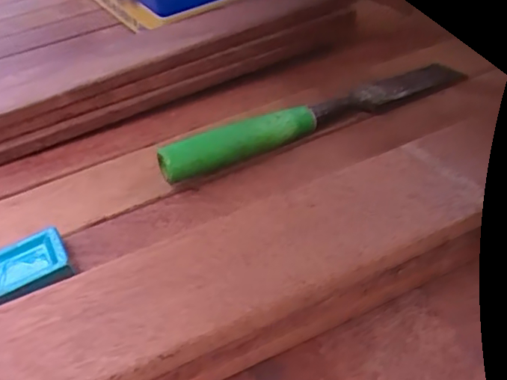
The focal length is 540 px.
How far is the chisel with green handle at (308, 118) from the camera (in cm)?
38.6
